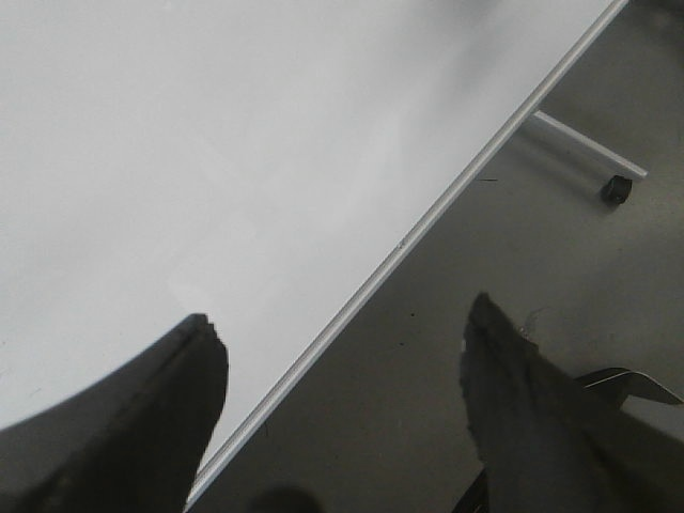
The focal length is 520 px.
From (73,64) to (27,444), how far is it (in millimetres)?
275

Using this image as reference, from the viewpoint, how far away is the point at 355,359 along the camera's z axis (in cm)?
113.7

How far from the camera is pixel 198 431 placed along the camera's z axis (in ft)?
0.34

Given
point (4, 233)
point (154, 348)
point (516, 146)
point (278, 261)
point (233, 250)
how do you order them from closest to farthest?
point (154, 348) < point (4, 233) < point (233, 250) < point (278, 261) < point (516, 146)

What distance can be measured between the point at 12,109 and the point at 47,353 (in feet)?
0.49

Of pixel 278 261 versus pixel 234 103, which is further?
pixel 278 261

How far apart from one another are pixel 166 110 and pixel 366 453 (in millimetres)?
913

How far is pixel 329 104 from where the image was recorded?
400 mm

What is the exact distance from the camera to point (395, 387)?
3.630ft

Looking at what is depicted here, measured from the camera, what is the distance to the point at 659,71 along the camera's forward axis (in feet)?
4.42

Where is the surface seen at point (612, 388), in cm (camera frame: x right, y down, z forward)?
(48.4, 27.9, 94.8)

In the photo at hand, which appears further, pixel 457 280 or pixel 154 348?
pixel 457 280

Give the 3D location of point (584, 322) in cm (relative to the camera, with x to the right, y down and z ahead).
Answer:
(51.1, 19.0, 111.9)

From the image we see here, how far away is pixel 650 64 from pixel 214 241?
139.2 centimetres

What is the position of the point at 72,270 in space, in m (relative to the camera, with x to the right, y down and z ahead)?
(-0.166, 0.023, 0.323)

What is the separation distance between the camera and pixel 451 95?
18.68 inches

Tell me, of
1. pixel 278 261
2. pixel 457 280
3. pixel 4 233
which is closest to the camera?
pixel 4 233

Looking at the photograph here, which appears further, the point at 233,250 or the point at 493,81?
the point at 493,81

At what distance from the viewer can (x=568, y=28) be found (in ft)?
1.80

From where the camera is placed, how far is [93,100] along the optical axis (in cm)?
30.2

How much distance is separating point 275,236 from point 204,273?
0.06 meters

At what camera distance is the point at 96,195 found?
1.046ft

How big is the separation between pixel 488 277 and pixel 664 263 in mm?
375
